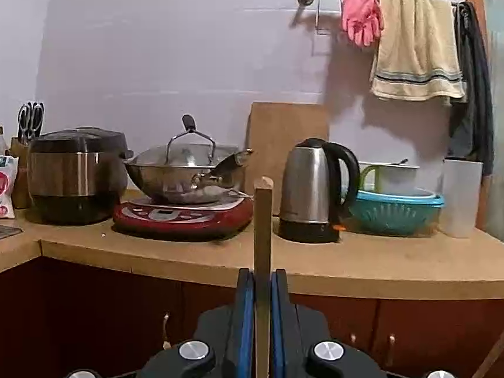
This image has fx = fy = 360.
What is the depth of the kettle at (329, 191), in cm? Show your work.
Real size ≈ 17.4 cm
Endpoints: (282, 186), (356, 195)
Apparent size = √((356 − 282)² + (195 − 186)²) = 75 px
Distance = focal length × real size ÷ apparent size = 360 × 17.4 ÷ 75 = 83.5 cm
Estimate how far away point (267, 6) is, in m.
1.119
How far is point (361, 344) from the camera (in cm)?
61.7
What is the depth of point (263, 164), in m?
1.127
